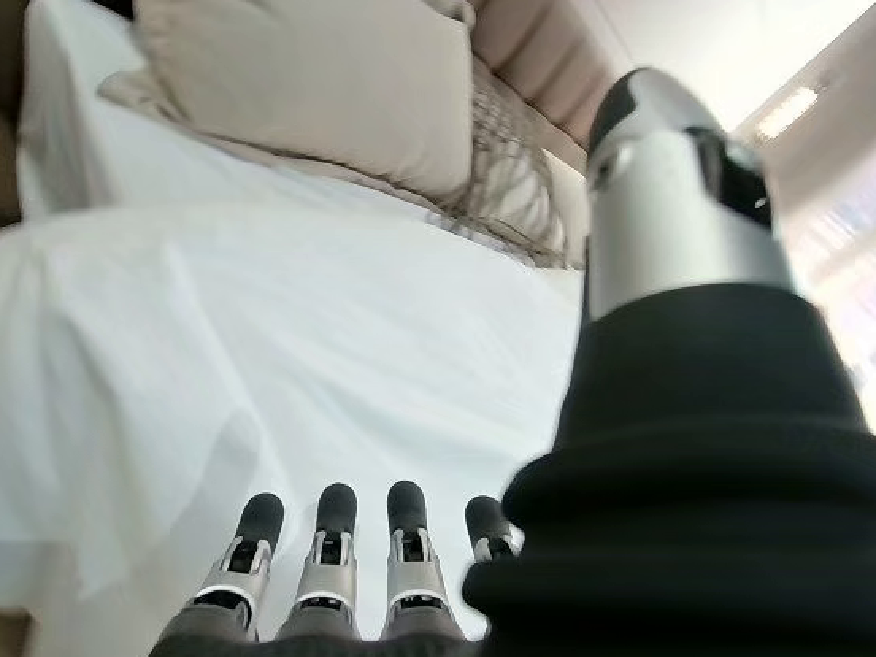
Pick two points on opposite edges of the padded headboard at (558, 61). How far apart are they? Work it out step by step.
Actual size ≈ 24.5 cm
Opposite edges: (513, 87), (596, 40)
Size in pixels = √((596 − 513)² + (87 − 40)²) = 95 px
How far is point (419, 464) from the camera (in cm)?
29.1
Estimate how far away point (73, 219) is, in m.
0.290
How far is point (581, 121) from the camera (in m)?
1.457
